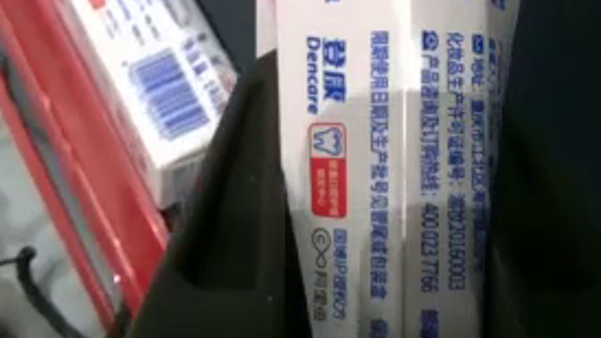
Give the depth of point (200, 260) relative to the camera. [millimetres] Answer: Approximately 89 millimetres.
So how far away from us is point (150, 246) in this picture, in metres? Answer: It's 0.313 metres away.
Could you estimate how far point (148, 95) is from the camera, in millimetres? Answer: The depth is 254 millimetres.
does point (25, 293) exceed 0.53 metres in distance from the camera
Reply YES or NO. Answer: YES
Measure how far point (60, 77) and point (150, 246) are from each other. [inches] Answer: Somewhere around 3.7 inches.
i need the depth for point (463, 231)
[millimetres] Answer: I'd estimate 87 millimetres.
